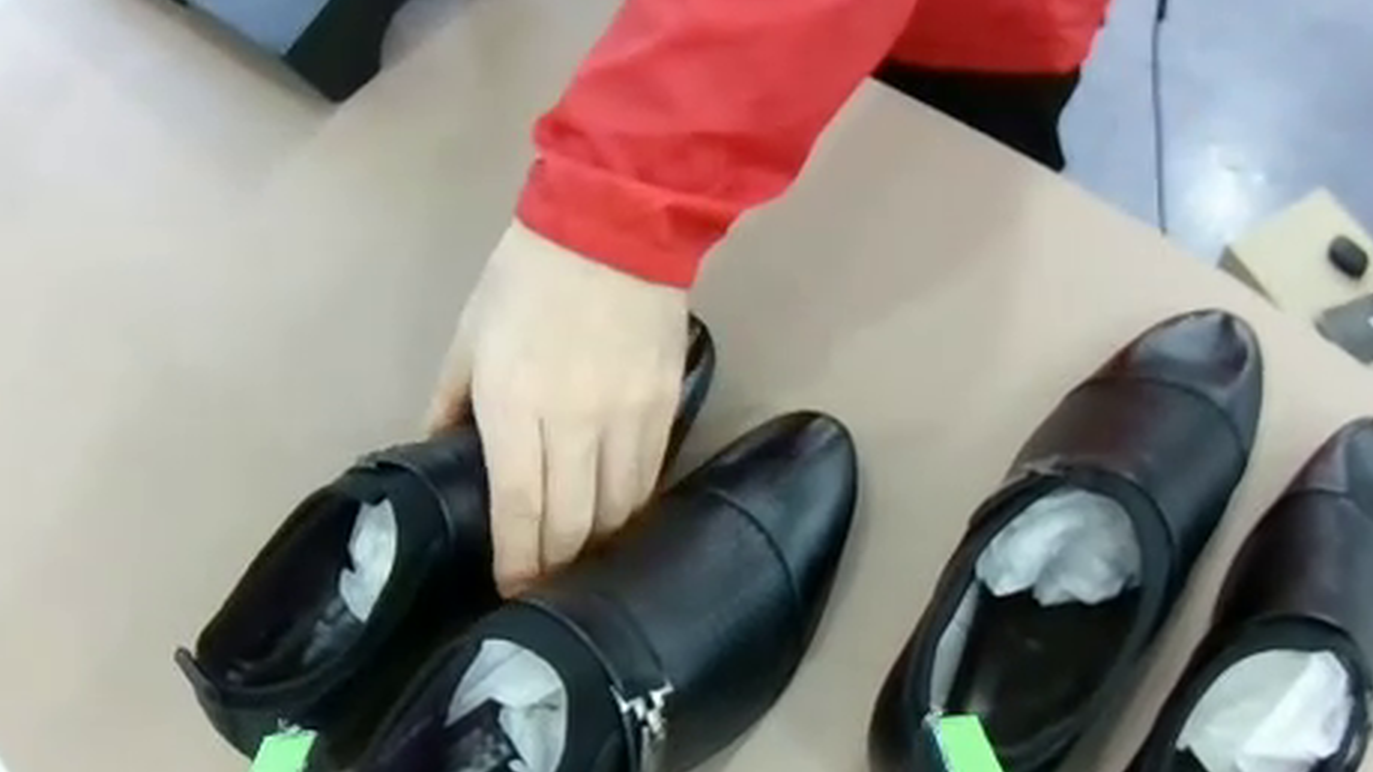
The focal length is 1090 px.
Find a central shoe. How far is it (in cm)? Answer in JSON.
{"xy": [378, 567], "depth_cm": 41.8}
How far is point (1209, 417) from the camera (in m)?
0.406
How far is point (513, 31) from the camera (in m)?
0.662
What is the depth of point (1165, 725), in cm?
32.4
